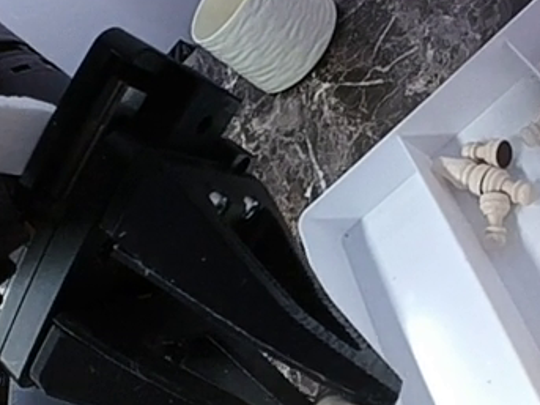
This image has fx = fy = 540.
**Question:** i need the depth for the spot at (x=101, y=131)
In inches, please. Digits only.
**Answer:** 4.6

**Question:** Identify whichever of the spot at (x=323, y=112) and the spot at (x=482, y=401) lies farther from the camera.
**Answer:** spot at (x=323, y=112)

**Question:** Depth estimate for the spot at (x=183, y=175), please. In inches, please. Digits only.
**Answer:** 4.5

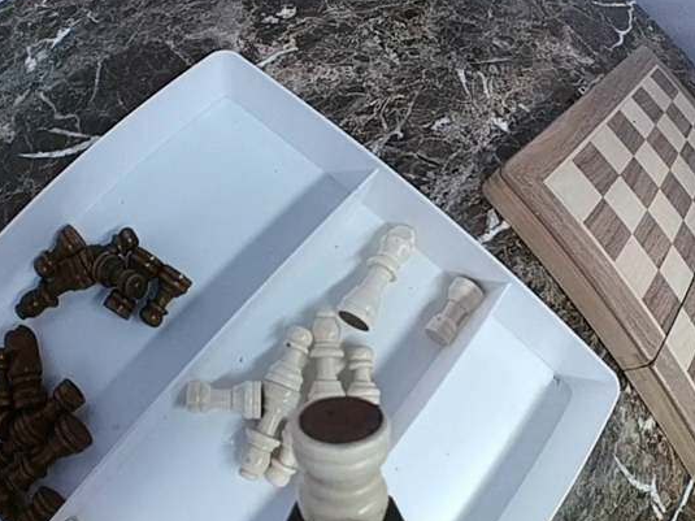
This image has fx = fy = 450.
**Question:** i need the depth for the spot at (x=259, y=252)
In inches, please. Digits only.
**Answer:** 8.2

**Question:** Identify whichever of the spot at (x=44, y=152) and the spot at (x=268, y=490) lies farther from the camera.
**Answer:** spot at (x=44, y=152)

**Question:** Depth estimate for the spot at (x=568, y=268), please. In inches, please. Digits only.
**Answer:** 9.0

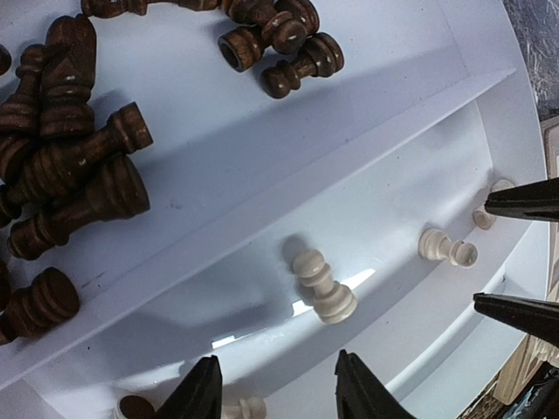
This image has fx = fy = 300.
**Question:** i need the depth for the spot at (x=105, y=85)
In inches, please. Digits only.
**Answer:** 3.0

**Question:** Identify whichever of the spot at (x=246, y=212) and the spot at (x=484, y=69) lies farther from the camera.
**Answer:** spot at (x=484, y=69)

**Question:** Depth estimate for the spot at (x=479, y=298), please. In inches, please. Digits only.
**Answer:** 3.5

